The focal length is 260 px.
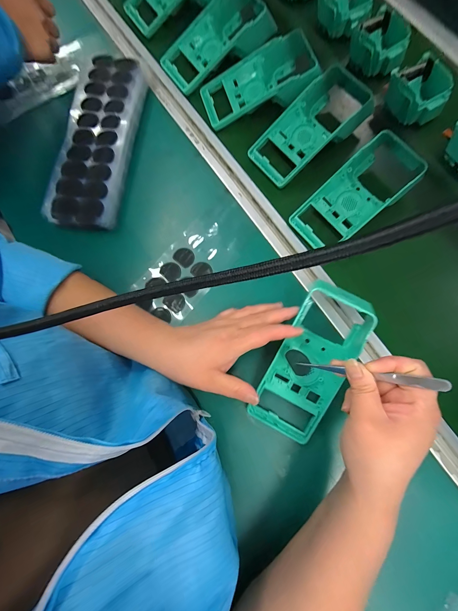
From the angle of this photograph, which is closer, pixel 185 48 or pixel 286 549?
pixel 286 549

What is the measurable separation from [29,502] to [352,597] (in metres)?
0.250

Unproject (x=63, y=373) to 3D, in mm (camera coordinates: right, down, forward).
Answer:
(-136, 57, 214)

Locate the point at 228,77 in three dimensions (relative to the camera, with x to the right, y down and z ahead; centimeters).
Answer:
(0.1, -35.9, 44.4)

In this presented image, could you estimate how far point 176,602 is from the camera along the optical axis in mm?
151

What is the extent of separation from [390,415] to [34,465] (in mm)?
252

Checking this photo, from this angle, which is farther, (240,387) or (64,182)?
(64,182)

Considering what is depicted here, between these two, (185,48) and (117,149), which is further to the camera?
(185,48)

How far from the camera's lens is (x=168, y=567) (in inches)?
6.14

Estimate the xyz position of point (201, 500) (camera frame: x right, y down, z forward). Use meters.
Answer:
(-0.019, 0.136, 0.170)

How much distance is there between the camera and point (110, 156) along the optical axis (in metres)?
0.400

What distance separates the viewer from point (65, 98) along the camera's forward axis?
0.462 meters

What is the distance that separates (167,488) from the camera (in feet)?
0.531

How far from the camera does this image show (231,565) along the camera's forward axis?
0.579 ft

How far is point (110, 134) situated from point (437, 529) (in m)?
0.701

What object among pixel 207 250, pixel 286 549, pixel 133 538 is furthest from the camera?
pixel 207 250

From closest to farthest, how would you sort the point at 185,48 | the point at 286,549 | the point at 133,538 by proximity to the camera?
the point at 133,538
the point at 286,549
the point at 185,48

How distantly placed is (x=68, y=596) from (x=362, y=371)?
242mm

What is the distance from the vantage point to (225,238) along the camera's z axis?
1.240 feet

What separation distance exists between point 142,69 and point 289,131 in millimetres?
254

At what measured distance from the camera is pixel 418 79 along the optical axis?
42.2cm

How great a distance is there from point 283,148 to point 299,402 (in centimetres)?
36.3

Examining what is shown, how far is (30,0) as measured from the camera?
430 millimetres
